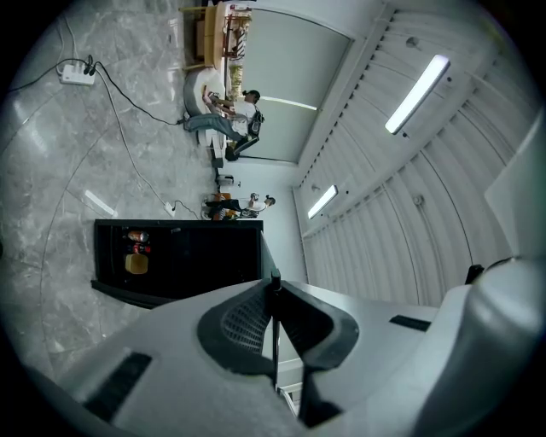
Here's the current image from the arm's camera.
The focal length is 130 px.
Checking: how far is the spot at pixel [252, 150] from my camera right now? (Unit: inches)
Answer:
135.4 in from the camera.
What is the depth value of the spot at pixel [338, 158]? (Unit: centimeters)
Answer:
About 248.3 cm.
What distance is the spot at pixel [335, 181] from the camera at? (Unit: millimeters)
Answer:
2616 mm, roughly.
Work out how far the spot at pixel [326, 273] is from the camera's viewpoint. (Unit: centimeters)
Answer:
Maybe 287.2 cm.
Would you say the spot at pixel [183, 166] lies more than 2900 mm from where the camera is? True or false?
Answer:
false
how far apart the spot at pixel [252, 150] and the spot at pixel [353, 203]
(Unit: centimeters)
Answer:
About 295.3 cm.
